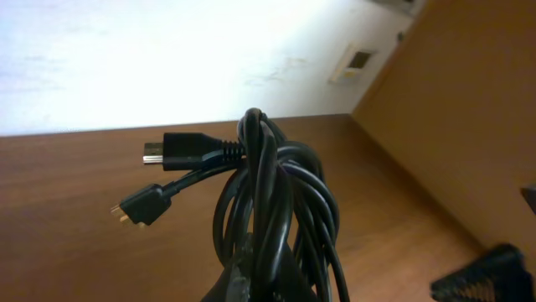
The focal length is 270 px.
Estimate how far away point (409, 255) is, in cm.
61.8
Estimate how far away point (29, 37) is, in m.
0.382
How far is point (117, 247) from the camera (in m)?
0.400
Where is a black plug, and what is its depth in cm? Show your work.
Pixel: (188, 151)
Opposite edges: (193, 133), (193, 169)
Span in the image = 169 - 133 = 36 px
Real span ~ 2.0 cm
Distance = focal length * real span / span in the image = 270 * 2.0 / 36 = 15.0 cm
